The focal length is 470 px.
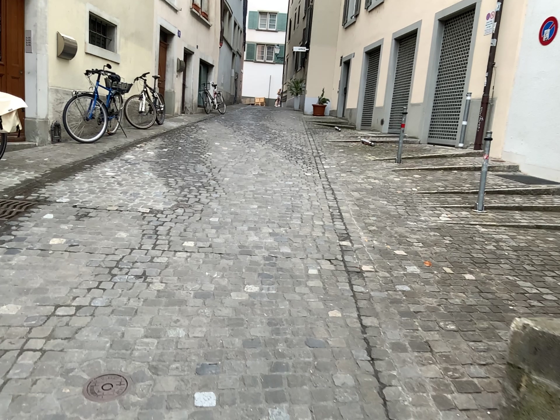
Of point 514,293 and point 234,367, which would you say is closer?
point 234,367

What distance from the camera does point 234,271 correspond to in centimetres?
306

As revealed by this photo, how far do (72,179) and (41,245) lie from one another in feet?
5.96

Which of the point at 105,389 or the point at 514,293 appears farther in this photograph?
the point at 514,293

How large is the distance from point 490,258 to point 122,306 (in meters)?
2.77

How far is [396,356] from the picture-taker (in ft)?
7.39

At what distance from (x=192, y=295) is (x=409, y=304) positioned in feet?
4.22

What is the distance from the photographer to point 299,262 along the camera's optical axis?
3.28 metres

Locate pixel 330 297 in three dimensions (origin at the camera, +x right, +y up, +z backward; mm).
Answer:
(330, -525, -2799)

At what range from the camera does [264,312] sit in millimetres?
2570

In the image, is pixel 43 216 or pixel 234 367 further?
pixel 43 216

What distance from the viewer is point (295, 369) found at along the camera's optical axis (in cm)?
210

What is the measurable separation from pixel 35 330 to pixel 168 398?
85cm

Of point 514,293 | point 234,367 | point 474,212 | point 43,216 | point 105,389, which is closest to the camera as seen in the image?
point 105,389

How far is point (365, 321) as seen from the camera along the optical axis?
2.55 metres

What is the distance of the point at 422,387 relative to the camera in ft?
6.69

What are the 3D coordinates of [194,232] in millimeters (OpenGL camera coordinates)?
(-642, -172, -3703)

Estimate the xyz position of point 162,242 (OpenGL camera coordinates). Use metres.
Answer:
(-0.84, -0.24, -3.44)

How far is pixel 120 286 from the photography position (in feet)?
9.00

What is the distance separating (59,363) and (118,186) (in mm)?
2986

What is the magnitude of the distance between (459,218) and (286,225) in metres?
1.87

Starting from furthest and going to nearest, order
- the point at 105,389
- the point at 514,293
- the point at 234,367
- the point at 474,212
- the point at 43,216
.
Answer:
the point at 474,212
the point at 43,216
the point at 514,293
the point at 234,367
the point at 105,389

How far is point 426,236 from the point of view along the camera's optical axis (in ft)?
13.4
